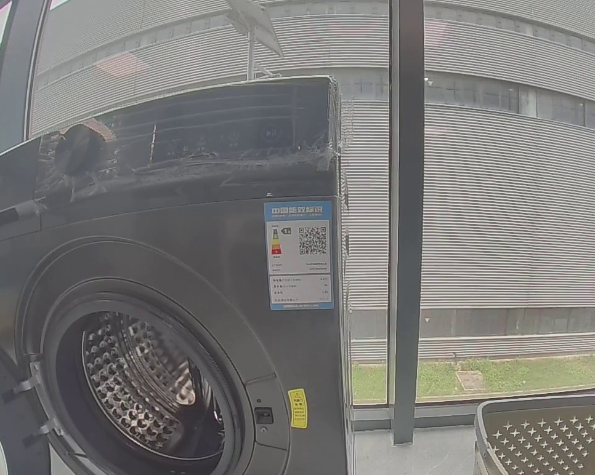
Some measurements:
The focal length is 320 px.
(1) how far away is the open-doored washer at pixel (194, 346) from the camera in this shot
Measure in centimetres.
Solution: It's about 36.7 cm away.
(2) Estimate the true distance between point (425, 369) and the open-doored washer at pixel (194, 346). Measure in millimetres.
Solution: 856 mm or so.
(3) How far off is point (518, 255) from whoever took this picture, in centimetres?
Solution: Estimated at 86.6 cm.
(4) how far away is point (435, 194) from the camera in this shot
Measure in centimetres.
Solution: 89.8 cm, roughly.
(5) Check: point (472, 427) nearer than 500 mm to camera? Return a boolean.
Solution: False
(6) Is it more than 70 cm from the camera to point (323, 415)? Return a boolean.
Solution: False
